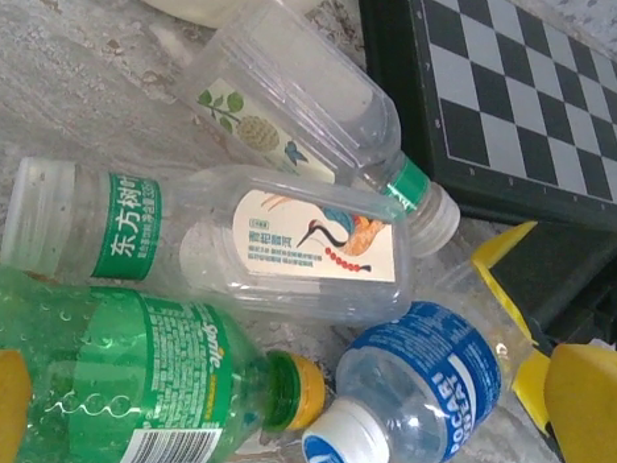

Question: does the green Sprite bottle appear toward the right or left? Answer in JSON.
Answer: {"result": "left"}

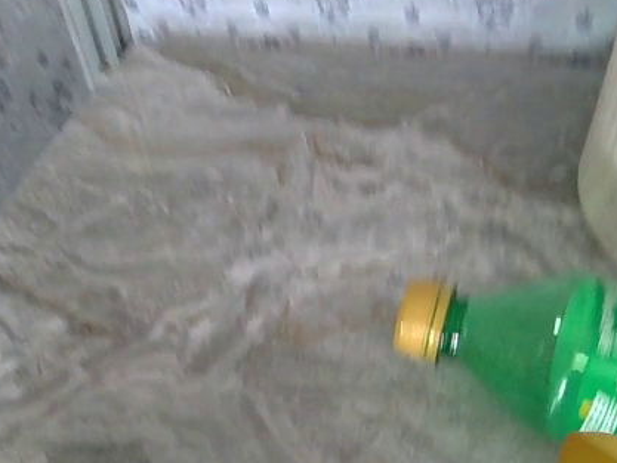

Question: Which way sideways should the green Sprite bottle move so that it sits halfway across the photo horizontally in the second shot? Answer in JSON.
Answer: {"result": "left"}

